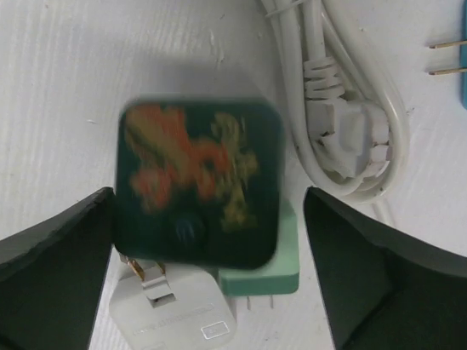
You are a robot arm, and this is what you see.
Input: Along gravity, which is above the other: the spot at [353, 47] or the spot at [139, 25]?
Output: The spot at [353, 47].
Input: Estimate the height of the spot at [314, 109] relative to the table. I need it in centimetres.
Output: 3.0 centimeters.
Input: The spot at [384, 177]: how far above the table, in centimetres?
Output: 2.9 centimeters.
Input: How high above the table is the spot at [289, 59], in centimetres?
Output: 2.7 centimeters.
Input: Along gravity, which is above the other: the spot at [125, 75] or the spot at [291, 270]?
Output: The spot at [291, 270].
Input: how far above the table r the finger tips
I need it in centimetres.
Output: 4.6 centimeters.
